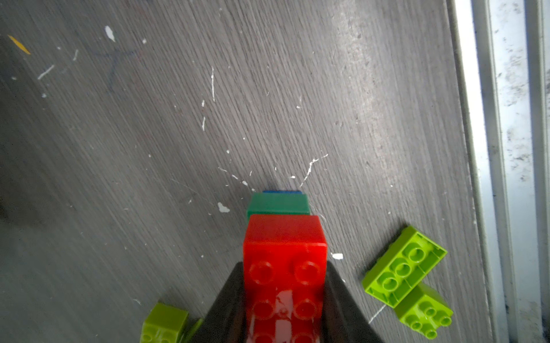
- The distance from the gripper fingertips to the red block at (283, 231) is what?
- 3.3 centimeters
